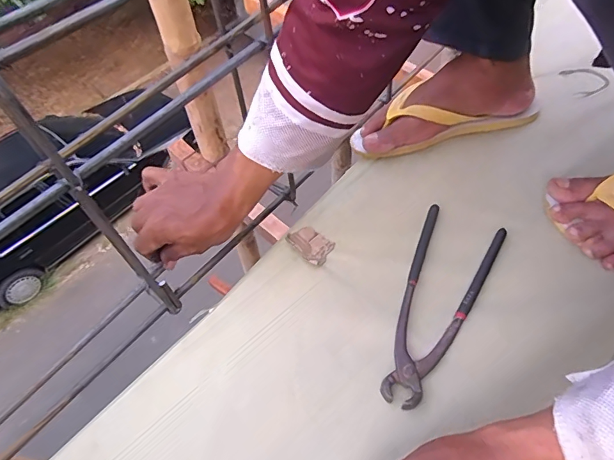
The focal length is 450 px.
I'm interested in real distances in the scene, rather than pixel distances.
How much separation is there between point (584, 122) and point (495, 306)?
28.0 centimetres

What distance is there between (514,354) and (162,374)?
32.1cm

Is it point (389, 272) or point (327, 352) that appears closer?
point (327, 352)

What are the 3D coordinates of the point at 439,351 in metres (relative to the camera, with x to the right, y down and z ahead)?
(0.120, 0.110, 0.400)

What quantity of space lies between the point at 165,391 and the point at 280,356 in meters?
0.106

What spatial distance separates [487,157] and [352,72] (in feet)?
0.880

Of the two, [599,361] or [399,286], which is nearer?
[599,361]

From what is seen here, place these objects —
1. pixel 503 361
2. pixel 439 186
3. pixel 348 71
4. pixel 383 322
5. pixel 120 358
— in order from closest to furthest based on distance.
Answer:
pixel 348 71 < pixel 503 361 < pixel 383 322 < pixel 439 186 < pixel 120 358

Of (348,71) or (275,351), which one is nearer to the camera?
(348,71)

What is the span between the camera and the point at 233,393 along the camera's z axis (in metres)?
0.408

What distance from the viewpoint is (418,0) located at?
1.007ft

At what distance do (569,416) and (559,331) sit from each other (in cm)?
15.8

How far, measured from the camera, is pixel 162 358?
43.6 centimetres

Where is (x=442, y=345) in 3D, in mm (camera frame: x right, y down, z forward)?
(124, 106, 402)

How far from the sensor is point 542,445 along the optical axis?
26.2 cm

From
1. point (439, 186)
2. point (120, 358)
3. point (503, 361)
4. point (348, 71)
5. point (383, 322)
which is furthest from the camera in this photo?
point (120, 358)

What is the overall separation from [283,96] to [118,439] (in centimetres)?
32.2

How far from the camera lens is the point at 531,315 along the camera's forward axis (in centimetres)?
41.4

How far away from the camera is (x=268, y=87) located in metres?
0.383

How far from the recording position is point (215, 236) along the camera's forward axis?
45.2cm

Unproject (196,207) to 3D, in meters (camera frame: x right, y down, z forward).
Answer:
(-0.105, -0.022, 0.443)

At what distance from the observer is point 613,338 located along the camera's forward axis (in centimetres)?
38.5

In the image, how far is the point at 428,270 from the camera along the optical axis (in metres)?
0.450
